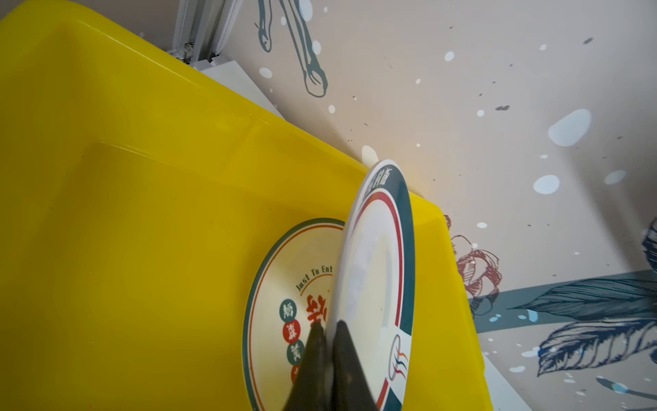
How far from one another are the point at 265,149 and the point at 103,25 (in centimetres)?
11.2

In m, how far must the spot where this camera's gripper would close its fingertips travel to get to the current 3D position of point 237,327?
0.129

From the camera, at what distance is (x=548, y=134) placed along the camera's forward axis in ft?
0.767

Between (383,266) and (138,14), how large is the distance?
1.104ft

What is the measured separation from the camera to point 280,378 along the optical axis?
0.184m

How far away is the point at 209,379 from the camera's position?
0.548 ft

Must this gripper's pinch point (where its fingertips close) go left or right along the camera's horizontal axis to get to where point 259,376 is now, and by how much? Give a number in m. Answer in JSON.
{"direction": "left", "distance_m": 0.053}

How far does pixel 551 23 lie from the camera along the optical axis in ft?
0.627

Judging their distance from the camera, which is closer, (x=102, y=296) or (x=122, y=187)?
(x=102, y=296)

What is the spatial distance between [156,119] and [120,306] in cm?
12.3

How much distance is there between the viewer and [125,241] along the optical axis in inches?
6.50

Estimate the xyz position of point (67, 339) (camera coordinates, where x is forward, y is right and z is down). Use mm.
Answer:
(135, -152, 76)

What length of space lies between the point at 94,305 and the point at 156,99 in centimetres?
13.1

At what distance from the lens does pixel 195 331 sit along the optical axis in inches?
6.77

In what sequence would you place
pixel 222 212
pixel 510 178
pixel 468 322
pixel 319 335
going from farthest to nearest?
1. pixel 510 178
2. pixel 468 322
3. pixel 222 212
4. pixel 319 335

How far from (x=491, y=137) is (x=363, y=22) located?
7.12 inches

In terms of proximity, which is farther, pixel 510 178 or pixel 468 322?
pixel 510 178

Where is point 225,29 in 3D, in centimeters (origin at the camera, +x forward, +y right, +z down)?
(29.6, -13.1, -20.6)

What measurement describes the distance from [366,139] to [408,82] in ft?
0.267

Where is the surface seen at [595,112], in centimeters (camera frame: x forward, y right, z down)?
(21.1, 24.6, -7.6)

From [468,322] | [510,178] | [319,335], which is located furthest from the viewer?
[510,178]

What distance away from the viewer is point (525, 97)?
22.5 cm

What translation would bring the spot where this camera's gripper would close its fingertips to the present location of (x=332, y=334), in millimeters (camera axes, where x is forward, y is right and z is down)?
(-12, 2, -5)

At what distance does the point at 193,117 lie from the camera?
0.561ft

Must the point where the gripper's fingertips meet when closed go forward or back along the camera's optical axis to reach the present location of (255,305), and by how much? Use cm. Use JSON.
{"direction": "forward", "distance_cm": 9.9}

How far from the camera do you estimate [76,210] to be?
0.155 m

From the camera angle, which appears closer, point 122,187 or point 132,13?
point 122,187
